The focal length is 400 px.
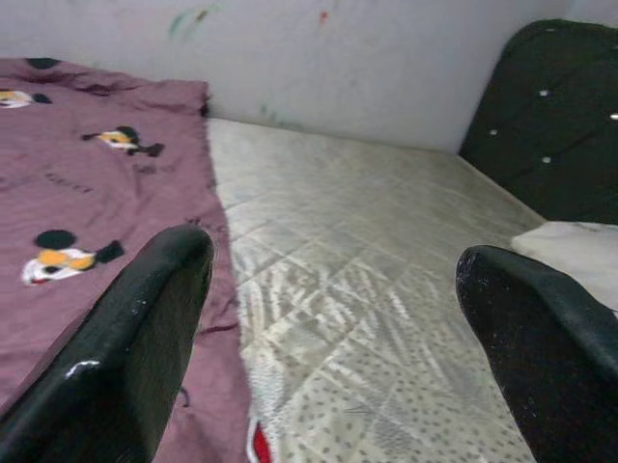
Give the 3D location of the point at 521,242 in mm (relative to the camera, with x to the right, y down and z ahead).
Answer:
(529, 29, 979)

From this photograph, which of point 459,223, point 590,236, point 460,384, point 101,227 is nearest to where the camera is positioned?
point 460,384

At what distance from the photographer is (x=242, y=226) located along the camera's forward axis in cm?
81.8

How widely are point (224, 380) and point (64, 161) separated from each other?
647mm

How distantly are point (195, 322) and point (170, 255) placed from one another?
0.83 inches

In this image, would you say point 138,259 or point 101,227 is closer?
point 138,259

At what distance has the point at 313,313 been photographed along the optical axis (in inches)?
25.35

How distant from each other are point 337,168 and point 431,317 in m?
0.645

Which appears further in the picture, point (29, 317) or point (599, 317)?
point (29, 317)

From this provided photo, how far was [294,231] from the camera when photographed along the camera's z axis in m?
0.849

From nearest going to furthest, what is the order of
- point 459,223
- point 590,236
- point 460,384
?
point 460,384
point 590,236
point 459,223

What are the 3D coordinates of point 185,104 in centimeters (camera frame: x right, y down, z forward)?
(-38.4, -38.9, 120.9)

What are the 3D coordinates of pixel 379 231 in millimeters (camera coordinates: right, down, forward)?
(163, 0, 940)

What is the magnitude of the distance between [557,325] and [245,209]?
833 millimetres

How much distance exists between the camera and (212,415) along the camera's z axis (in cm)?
42.9

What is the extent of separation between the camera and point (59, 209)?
69.8 centimetres

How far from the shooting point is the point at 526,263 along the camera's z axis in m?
0.082

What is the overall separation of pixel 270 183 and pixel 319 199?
0.433ft

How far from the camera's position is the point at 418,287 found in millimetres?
780

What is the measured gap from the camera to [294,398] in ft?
1.652

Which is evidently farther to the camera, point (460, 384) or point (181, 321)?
point (460, 384)

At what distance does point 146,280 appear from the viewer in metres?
0.070

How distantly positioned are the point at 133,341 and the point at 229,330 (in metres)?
0.514
